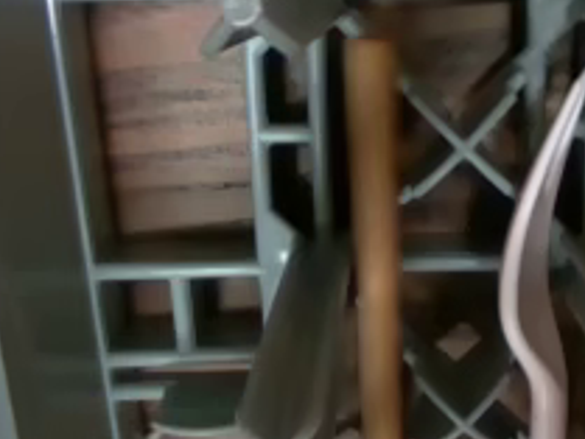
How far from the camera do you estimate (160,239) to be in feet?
0.654

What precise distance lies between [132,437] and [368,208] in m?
0.079

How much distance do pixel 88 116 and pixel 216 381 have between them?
0.058 m

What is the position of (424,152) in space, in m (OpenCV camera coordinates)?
(0.025, -0.013, 0.172)

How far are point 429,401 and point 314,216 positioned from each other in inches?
1.67

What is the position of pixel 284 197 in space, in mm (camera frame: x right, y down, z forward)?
(-1, -4, 181)

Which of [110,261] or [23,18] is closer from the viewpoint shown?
[23,18]

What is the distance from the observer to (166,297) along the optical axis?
194 millimetres

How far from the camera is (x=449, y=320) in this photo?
0.621 ft

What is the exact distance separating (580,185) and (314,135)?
5.2 centimetres

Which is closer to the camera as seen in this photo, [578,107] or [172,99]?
[578,107]

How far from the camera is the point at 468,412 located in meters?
0.164

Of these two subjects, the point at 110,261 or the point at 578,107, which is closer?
the point at 578,107

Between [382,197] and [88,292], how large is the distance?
6.1 centimetres

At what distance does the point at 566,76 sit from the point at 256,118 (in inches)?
2.32

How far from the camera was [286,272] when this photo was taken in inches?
6.38

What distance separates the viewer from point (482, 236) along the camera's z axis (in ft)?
0.596

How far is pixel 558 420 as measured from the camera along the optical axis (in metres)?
0.160

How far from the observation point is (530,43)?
0.550 ft

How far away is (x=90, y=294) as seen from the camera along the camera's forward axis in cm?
18.6

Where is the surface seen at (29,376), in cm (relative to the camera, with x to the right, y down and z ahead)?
(-4.3, 2.6, 15.7)
